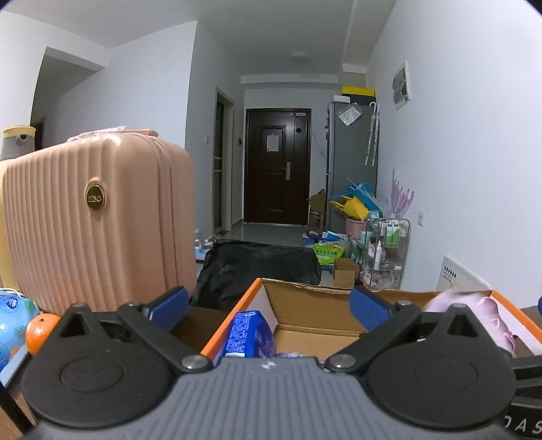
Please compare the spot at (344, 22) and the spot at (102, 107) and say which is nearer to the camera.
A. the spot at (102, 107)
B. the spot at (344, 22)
B
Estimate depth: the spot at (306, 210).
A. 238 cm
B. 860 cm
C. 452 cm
C
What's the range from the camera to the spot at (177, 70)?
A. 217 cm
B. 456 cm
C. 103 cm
A
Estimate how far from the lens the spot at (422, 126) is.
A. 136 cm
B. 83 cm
A
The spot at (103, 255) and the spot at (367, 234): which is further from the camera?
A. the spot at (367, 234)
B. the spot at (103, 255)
A
